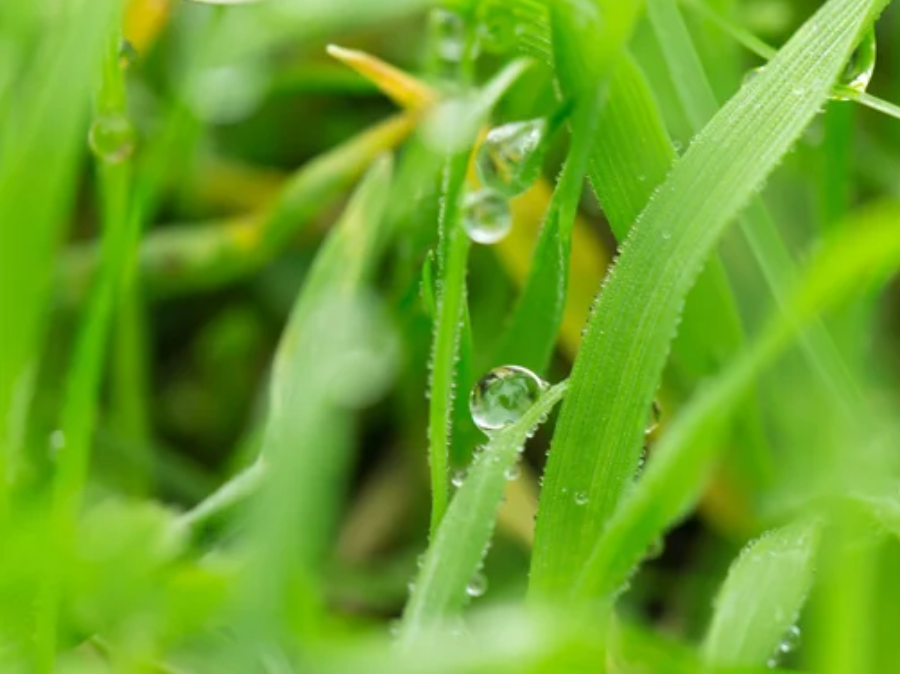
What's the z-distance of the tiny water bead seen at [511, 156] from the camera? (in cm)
Around 9.0 cm

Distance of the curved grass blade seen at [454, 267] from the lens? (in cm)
Around 8.3 cm

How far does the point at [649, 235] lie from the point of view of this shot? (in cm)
Around 8.5 cm

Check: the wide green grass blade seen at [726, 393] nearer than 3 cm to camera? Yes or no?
No

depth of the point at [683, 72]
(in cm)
Around 9.6 cm

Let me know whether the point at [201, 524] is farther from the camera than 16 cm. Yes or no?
No

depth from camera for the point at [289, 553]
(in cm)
Around 7.2 cm

